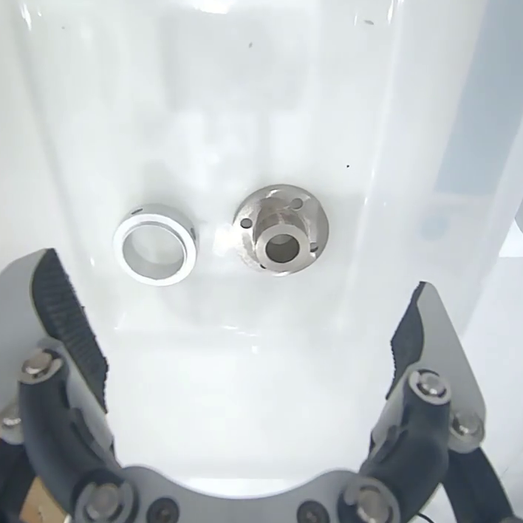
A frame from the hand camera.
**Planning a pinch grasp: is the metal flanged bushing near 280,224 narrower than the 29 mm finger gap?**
no

